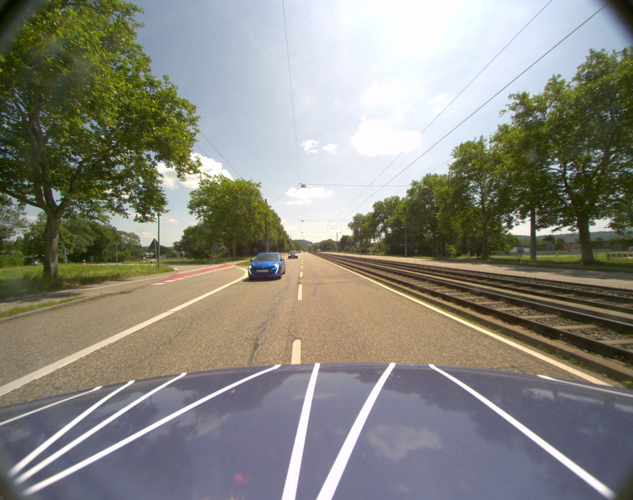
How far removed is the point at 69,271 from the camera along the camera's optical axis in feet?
56.4

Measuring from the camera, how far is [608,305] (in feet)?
21.3

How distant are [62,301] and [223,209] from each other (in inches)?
1064

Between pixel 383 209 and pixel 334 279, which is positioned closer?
pixel 334 279

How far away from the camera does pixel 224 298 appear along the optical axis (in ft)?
26.5

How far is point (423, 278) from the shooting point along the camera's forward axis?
1222 centimetres

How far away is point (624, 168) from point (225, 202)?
40641mm

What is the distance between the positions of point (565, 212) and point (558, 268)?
14.8ft

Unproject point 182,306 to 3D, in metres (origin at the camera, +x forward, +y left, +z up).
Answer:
(7.01, 4.26, -1.70)

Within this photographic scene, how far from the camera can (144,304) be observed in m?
7.47

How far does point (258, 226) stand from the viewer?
40.2 m

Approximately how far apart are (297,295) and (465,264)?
24.0 meters

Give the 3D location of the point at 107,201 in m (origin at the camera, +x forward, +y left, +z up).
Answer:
(14.49, 13.68, 3.30)

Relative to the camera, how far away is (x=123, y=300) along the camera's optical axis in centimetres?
830

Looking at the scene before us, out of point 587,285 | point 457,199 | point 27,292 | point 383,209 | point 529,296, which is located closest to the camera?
point 529,296

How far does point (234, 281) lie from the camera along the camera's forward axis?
12596 millimetres

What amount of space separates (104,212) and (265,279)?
13.4m

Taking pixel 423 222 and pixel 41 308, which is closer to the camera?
pixel 41 308

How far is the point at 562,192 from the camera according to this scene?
19.5 m

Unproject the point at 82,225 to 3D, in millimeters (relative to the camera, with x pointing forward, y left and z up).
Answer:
(65320, 69244, 7991)

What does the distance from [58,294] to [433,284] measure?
55.1 feet

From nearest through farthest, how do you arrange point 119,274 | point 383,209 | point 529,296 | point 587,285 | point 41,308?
1. point 41,308
2. point 529,296
3. point 587,285
4. point 119,274
5. point 383,209

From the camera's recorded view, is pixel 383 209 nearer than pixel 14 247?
No
